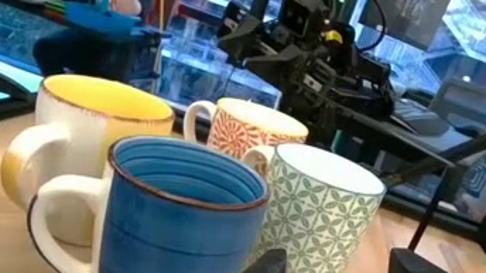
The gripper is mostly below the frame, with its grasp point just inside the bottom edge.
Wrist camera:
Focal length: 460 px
In gripper-forward terms, how far away is the blue mug @ <177, 259> from the tips, in cm? Digits only. 10.3
Would a move to the left bring the gripper in line with the blue mug @ <177, 259>? Answer yes or no. Yes
